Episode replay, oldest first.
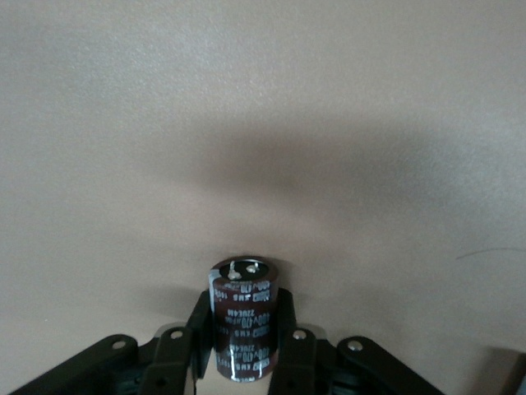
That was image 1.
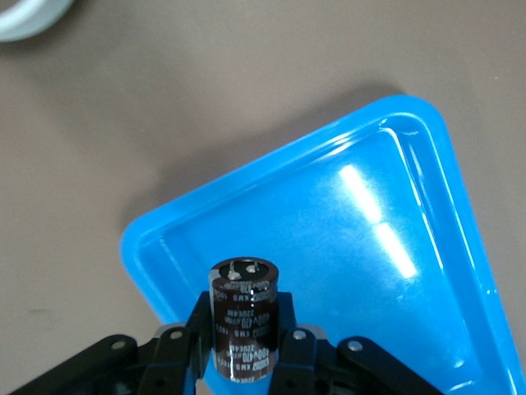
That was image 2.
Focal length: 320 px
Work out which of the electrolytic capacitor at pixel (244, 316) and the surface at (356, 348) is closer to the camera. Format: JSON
{"answer": "surface at (356, 348)"}

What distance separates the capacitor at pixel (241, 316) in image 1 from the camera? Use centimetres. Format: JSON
{"answer_cm": 13.1}

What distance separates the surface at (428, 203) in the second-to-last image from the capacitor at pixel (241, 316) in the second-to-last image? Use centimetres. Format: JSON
{"answer_cm": 9.6}

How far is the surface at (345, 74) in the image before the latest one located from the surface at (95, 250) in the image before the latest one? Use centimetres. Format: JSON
{"answer_cm": 14.3}

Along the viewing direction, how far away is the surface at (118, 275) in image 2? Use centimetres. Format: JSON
{"answer_cm": 28.8}

